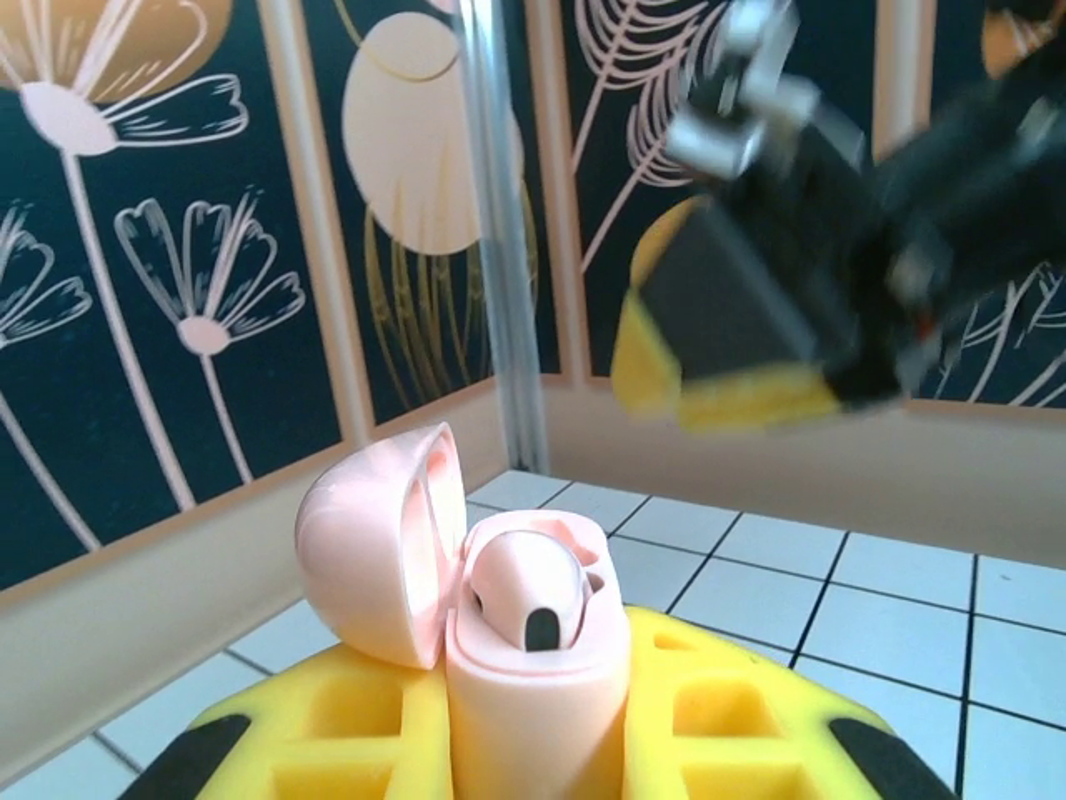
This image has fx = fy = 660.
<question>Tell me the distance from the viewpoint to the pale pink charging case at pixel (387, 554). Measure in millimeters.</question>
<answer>About 67 mm from the camera.</answer>
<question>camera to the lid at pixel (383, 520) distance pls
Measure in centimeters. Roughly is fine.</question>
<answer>Estimated at 7 cm.</answer>
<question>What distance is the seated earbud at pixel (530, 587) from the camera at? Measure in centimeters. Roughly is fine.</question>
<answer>7 cm from the camera.</answer>
